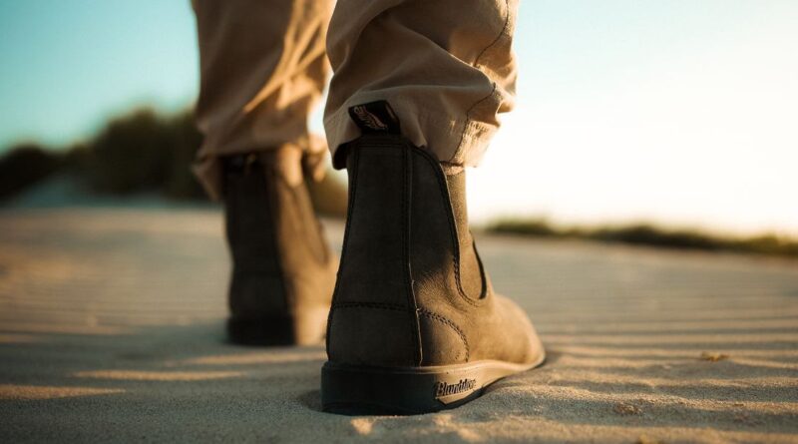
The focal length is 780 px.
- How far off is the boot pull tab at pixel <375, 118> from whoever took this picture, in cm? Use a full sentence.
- The boot pull tab at pixel <375, 118> is at a depth of 50.8 cm.
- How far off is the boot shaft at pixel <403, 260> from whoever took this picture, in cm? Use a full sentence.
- The boot shaft at pixel <403, 260> is at a depth of 52.0 cm.
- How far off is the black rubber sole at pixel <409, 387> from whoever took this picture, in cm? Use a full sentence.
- The black rubber sole at pixel <409, 387> is at a depth of 50.4 cm.
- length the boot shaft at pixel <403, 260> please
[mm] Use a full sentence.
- The length of the boot shaft at pixel <403, 260> is about 151 mm.
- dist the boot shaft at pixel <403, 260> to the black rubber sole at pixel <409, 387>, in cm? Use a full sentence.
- Taking depth into account, the boot shaft at pixel <403, 260> and the black rubber sole at pixel <409, 387> are 8.3 cm apart.
